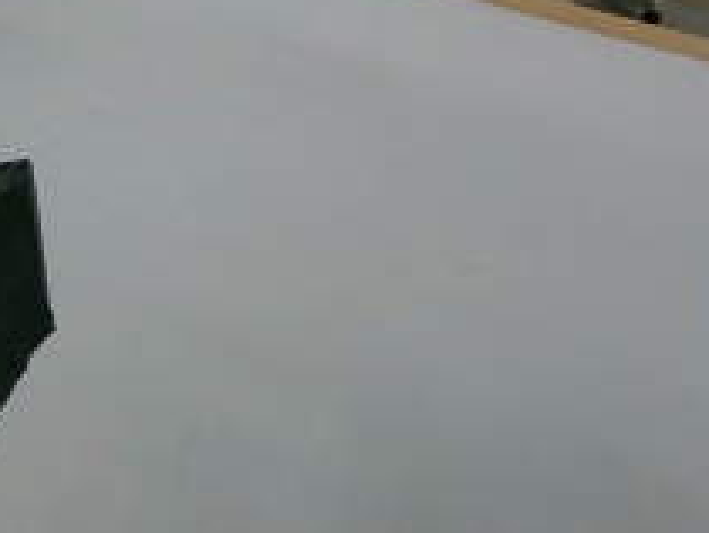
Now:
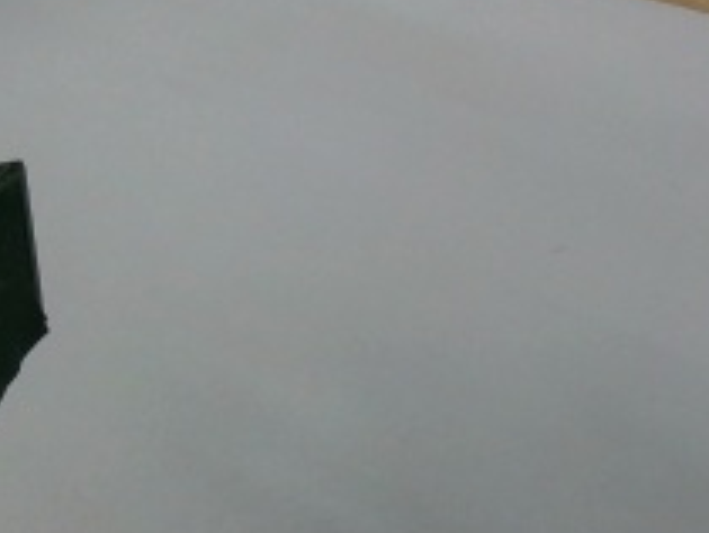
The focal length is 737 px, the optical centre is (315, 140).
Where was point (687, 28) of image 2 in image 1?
[599, 53]
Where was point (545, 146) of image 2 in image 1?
[465, 170]
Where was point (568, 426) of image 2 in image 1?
[484, 442]
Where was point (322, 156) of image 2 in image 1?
[249, 183]
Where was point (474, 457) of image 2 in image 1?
[393, 476]
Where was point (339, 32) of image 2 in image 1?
[267, 58]
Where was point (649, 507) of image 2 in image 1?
[558, 517]
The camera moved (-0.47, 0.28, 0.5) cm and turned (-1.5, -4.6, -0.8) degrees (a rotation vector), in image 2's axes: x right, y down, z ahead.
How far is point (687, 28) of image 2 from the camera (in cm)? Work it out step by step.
In image 1: (599, 53)
Lens distortion: small
With the camera's turn undone = (599, 53) rotated by (1.5, 4.6, 0.8) degrees = (672, 34)
Disparity in x = 672 - 687 = -15 px
Pixels from centre = 672 - 315 = 357 px
Depth = (focal length * move right - pixels from centre * move ahead) / disparity = (737 * (-0.47) - 357 * 0.5) / (-15) = (-346.39 - 178.5) / (-15) = -524.89 / (-15) = 35.0 cm
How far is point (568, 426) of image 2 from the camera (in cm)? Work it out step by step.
In image 1: (484, 442)
Lens distortion: small
With the camera's turn undone = (484, 442) rotated by (1.5, 4.6, 0.8) degrees = (541, 429)
Disparity in x = 541 - 568 = -27 px
Pixels from centre = 541 - 315 = 226 px
Depth = (focal length * move right - pixels from centre * move ahead) / disparity = (737 * (-0.47) - 226 * 0.5) / (-27) = (-346.39 - 113) / (-27) = -459.39 / (-27) = 17.0 cm
